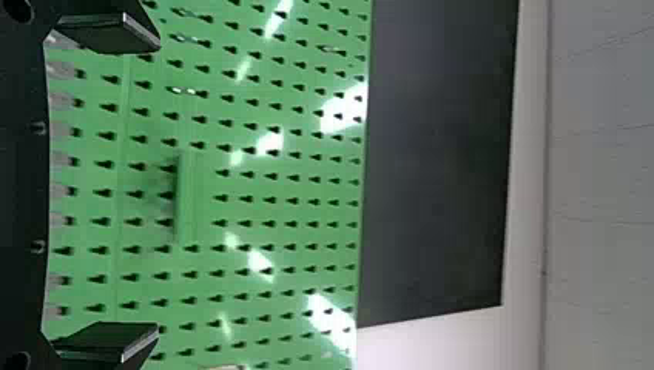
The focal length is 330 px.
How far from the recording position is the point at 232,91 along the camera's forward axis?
0.664 m

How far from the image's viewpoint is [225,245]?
65.8 cm

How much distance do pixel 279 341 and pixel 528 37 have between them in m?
1.312

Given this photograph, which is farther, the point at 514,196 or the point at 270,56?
the point at 514,196

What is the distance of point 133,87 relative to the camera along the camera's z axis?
23.23 inches

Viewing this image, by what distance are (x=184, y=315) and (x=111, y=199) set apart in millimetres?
249

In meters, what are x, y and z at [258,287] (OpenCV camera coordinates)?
(-0.145, 0.204, 0.686)

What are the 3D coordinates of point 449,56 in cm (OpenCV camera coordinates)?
(36.1, -39.5, 99.1)

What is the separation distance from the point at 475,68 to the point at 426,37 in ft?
0.673

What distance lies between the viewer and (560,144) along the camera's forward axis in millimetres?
1203

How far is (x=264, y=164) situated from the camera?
69.1 cm

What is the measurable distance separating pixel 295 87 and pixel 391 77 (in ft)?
1.020

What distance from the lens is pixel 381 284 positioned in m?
0.903

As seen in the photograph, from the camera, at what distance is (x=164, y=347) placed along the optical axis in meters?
0.610

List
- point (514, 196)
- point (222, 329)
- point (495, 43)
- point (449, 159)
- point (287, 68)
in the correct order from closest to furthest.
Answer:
point (222, 329) < point (287, 68) < point (449, 159) < point (495, 43) < point (514, 196)

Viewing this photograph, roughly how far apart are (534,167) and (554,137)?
0.449 ft

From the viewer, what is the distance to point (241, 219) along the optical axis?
2.199 ft

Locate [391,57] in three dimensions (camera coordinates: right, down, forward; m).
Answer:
(0.169, -0.355, 0.905)

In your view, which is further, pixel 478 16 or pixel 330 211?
pixel 478 16

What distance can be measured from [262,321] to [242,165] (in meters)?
0.330

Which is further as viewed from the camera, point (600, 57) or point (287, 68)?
point (600, 57)

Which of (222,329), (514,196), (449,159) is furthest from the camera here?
(514,196)

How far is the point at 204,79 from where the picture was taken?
641 millimetres
